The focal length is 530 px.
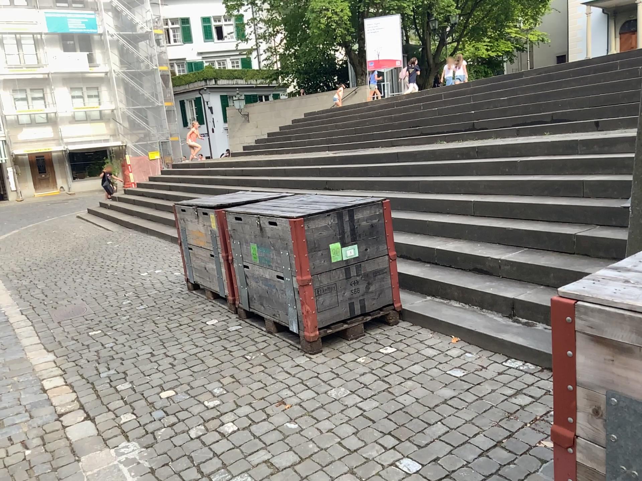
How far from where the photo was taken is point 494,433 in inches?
95.2

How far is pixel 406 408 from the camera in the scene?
2.73 meters

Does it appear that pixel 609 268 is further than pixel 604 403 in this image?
Yes

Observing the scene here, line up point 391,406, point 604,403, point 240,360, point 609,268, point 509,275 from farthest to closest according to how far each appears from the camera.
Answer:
point 509,275
point 240,360
point 391,406
point 609,268
point 604,403

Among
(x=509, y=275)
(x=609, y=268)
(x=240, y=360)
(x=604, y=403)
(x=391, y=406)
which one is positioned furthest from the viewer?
(x=509, y=275)

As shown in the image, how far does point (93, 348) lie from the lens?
4113 millimetres

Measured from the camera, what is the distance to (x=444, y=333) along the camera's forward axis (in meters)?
3.61

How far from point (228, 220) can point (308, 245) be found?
106 centimetres

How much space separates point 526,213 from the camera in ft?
14.3

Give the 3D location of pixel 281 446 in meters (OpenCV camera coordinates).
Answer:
(-0.16, 0.97, 2.52)

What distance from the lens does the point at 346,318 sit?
12.2ft

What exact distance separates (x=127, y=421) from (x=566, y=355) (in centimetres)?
236

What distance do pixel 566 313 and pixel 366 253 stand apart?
2.31m

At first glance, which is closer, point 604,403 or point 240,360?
point 604,403

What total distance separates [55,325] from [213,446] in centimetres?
284

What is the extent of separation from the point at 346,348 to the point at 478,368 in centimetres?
90

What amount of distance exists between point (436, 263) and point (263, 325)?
1.54 m

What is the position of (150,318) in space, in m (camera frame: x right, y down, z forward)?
(-1.45, 0.68, 4.70)

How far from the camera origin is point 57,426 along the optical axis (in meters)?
2.97

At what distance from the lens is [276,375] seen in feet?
10.8

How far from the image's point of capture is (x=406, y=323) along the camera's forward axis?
3.87 metres

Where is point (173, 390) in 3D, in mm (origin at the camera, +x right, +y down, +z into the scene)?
(-861, 909, 3230)
